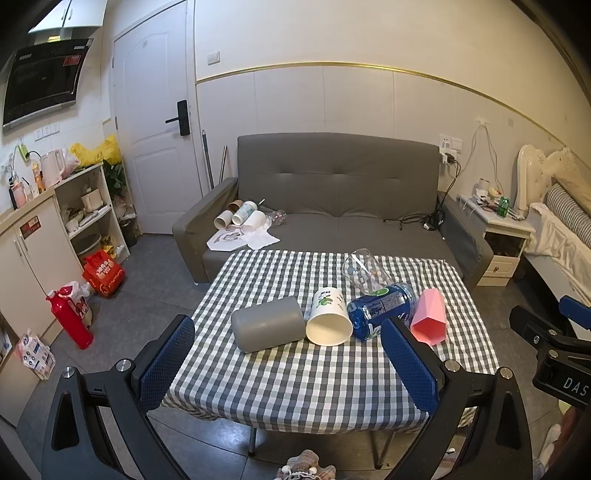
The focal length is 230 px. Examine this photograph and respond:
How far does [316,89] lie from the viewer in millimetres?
1008

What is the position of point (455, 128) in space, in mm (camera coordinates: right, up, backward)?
(996, 733, -911)

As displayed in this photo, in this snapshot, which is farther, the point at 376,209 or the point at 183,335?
the point at 376,209

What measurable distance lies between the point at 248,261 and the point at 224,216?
670mm

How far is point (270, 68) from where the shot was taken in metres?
0.974

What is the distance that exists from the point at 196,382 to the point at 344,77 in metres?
1.395

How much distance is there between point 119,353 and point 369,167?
1605mm

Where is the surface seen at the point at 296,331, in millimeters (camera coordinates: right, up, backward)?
(14, -113, -317)

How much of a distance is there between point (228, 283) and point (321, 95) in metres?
1.130

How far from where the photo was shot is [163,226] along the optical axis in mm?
1771

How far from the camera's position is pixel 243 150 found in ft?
3.937

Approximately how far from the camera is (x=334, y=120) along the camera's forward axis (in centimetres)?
109.1

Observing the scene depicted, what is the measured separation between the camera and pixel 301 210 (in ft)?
4.096

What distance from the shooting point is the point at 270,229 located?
1.100m

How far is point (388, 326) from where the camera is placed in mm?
98

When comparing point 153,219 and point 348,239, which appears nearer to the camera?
point 348,239

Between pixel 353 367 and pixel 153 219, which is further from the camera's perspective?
pixel 153 219
